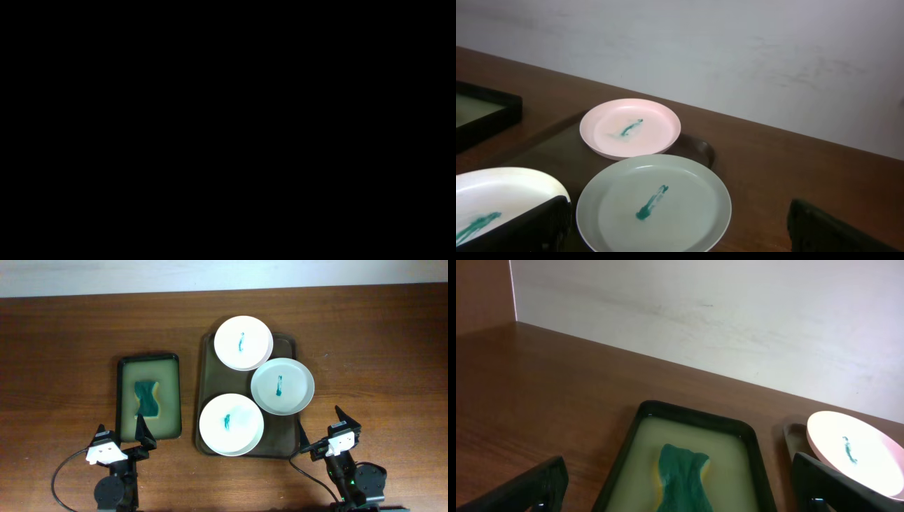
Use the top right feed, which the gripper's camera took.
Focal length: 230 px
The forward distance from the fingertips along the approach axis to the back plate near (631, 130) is 33.6 centimetres.
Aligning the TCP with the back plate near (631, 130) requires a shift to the left.
